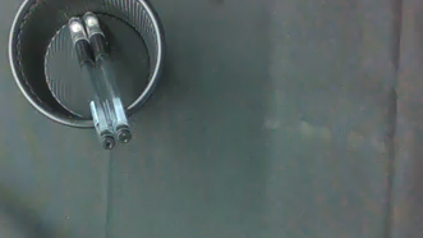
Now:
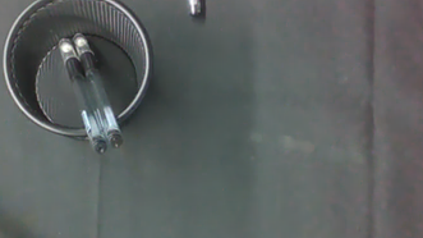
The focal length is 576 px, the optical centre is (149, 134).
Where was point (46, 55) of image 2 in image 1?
[55, 34]
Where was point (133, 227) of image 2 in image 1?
[143, 213]
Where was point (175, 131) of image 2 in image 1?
[188, 115]
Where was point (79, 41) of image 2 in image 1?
[90, 21]
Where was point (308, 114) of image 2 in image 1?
[328, 100]
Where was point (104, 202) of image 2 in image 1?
[113, 188]
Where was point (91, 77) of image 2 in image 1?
[101, 63]
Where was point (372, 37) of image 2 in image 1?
[399, 19]
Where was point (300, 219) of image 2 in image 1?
[316, 208]
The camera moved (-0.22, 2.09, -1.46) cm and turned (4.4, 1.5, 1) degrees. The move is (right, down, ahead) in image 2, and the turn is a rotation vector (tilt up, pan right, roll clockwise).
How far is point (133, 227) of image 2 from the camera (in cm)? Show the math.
Same point in image 1: (143, 213)
Lens distortion: small
Corrected for the turn = (143, 213) rotated by (-4.4, -1.5, -1) degrees = (130, 259)
Disparity in y = 259 - 227 = 32 px
Pixels from centre = 259 - 134 = 125 px
Depth = (focal length * move down - pixels from centre * move ahead) / disparity = (576 * 2.09 - 125 * (-1.46)) / 32 = (1203.84 - (-182.5)) / 32 = 1386.34 / 32 = 43.3 cm
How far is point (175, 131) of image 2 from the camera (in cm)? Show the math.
Same point in image 1: (188, 115)
Lens distortion: small
Corrected for the turn = (188, 115) rotated by (-4.4, -1.5, -1) degrees = (173, 159)
Disparity in y = 159 - 131 = 28 px
Pixels from centre = 159 - 134 = 25 px
Depth = (focal length * move down - pixels from centre * move ahead) / disparity = (576 * 2.09 - 25 * (-1.46)) / 28 = (1203.84 - (-36.5)) / 28 = 1240.34 / 28 = 44.3 cm
